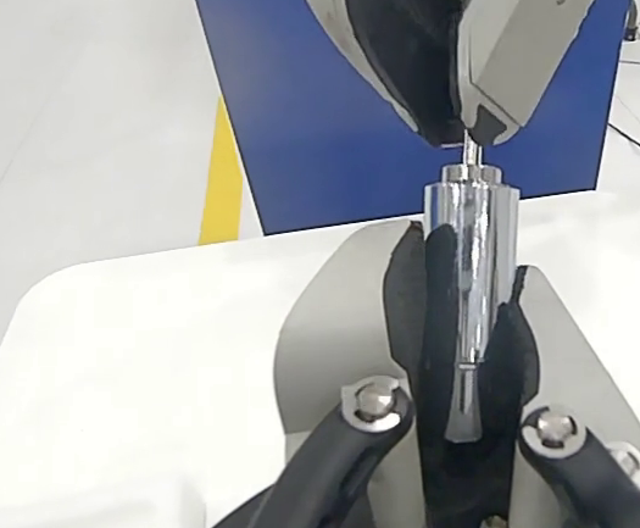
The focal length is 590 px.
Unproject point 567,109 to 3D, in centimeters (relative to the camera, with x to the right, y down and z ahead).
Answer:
(26.2, -16.9, 59.3)

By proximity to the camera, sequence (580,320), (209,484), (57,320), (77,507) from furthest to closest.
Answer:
(57,320), (580,320), (209,484), (77,507)

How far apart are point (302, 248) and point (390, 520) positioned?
49.6 cm

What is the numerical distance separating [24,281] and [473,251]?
1670mm

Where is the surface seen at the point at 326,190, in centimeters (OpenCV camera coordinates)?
(0.7, -7.8, 64.9)

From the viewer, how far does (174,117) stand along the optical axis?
215.5 centimetres

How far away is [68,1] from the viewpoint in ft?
10.53

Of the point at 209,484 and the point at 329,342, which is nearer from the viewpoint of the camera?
the point at 329,342

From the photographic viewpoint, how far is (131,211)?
1769 millimetres

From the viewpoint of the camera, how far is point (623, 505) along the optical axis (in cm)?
6.9

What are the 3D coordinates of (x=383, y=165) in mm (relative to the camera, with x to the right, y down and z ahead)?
(67, -105, 628)

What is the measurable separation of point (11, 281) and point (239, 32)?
127.0 cm

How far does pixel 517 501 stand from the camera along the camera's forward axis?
0.274ft

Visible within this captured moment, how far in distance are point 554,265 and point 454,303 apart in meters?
0.45

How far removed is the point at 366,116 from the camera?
1.964 ft

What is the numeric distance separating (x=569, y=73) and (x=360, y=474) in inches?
23.29

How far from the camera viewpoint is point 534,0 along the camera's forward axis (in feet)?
0.29

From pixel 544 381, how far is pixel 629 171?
70.97 inches

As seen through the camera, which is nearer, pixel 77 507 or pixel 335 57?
pixel 77 507

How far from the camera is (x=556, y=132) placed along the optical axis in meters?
0.61

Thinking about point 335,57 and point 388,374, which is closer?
point 388,374

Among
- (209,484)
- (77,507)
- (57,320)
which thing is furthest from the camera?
(57,320)

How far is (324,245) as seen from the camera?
0.58m
